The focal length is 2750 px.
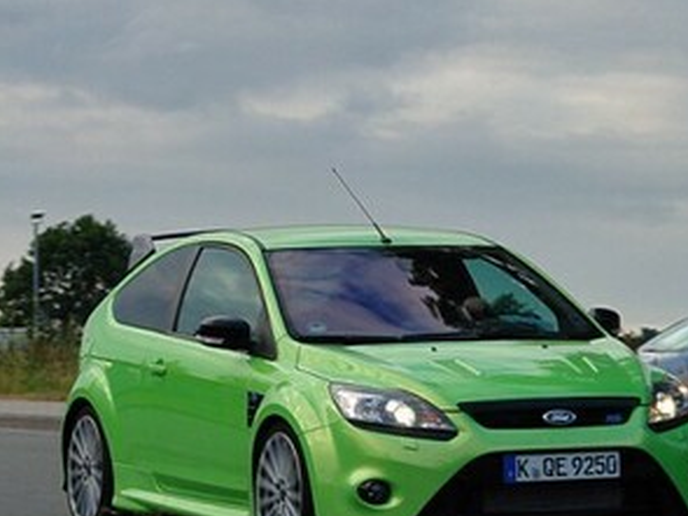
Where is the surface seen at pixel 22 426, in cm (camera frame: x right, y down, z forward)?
(-358, 187, 3084)

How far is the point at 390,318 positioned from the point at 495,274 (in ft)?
2.91

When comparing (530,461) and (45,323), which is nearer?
(530,461)

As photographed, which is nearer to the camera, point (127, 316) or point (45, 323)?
point (127, 316)

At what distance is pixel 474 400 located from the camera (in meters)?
12.7

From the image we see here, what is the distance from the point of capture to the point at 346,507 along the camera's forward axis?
41.9 ft

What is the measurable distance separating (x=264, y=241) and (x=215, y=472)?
130cm

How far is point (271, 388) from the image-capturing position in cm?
1342

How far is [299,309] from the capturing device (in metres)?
13.8

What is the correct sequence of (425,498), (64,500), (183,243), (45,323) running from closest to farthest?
(425,498) < (183,243) < (64,500) < (45,323)

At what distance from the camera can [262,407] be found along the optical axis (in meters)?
13.4

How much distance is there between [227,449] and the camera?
13.9 meters

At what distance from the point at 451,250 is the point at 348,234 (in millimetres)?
554

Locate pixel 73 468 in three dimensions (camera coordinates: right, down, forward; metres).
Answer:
(-1.54, 1.20, 15.82)

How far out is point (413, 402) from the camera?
12733 mm

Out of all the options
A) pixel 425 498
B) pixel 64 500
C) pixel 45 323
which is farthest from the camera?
pixel 45 323

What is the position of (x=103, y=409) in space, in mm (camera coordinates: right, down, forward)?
(-1329, 839, 15316)

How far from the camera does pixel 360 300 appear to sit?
1393 cm

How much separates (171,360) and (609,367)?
2572 mm

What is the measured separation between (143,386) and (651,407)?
10.2 ft

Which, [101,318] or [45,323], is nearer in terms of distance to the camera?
[101,318]

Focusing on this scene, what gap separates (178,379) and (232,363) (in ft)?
1.98

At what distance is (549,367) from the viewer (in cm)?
1308
